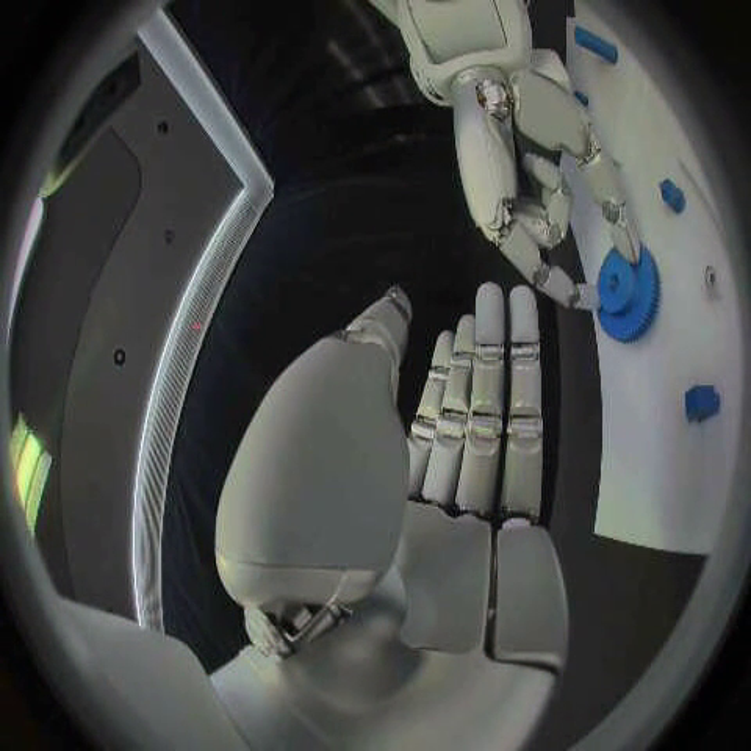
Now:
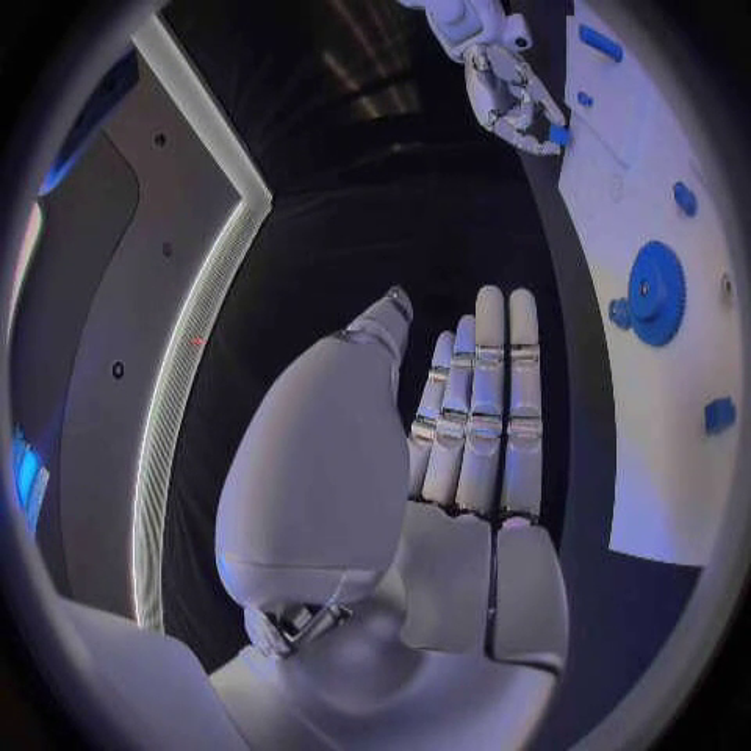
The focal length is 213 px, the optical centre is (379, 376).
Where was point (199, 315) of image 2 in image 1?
[200, 301]
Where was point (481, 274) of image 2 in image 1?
[481, 271]
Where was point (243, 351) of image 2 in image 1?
[243, 337]
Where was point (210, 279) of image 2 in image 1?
[211, 266]
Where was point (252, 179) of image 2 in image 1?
[254, 165]
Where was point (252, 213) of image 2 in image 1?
[253, 200]
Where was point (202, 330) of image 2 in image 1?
[203, 316]
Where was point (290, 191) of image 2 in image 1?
[291, 179]
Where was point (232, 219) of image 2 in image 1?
[233, 207]
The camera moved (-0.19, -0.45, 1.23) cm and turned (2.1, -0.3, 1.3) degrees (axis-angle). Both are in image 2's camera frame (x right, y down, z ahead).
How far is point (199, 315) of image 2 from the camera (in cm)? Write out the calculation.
In image 1: (200, 301)
Lens distortion: too large to triangulate
Depth ≈ 99.4 cm
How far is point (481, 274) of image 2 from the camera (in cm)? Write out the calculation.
In image 1: (481, 271)
Lens distortion: too large to triangulate
Depth ≈ 58.9 cm
